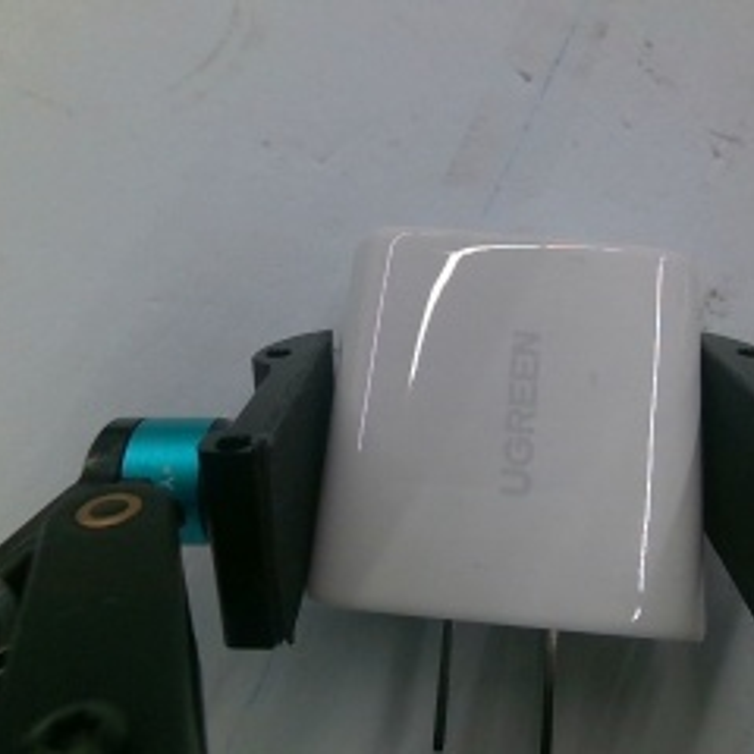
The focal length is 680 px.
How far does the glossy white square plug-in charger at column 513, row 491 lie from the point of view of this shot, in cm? 7.2 cm
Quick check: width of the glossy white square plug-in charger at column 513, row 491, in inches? 1.6 in
